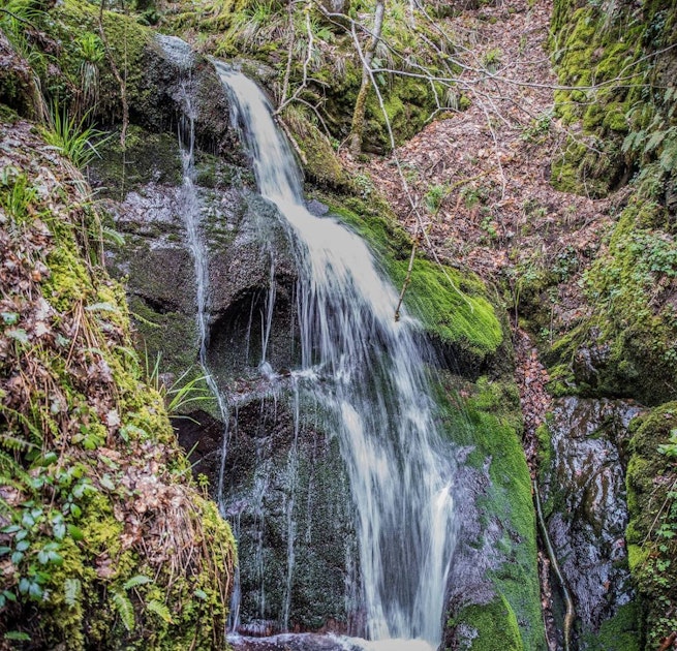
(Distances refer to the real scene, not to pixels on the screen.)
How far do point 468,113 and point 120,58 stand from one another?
7276mm

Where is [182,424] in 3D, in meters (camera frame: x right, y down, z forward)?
(-1.25, 0.79, 3.85)

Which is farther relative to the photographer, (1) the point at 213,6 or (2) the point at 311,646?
(1) the point at 213,6

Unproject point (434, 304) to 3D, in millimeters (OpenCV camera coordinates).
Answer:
(1161, -256, 5820)

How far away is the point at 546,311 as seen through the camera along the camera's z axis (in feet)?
23.1

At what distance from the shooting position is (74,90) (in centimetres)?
484

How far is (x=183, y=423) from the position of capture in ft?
12.7

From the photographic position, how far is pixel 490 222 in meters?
7.98

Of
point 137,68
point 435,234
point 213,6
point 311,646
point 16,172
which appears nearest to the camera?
point 16,172

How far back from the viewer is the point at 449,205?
322 inches

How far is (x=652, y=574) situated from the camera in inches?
162

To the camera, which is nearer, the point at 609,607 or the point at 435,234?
the point at 609,607

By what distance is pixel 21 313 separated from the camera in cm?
224

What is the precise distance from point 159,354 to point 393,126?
7.38 metres

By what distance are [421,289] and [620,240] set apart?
306cm

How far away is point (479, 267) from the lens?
7.41m

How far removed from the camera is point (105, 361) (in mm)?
2520

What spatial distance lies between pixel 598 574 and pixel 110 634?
4.52 meters

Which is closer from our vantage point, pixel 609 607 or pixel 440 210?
pixel 609 607

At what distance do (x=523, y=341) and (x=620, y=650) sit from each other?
12.6 ft

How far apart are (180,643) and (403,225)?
595 centimetres

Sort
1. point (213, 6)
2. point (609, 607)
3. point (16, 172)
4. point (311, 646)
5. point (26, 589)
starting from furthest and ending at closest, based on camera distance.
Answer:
point (213, 6) > point (609, 607) > point (311, 646) > point (16, 172) > point (26, 589)

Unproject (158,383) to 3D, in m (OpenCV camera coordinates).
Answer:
(-1.45, 0.47, 3.88)
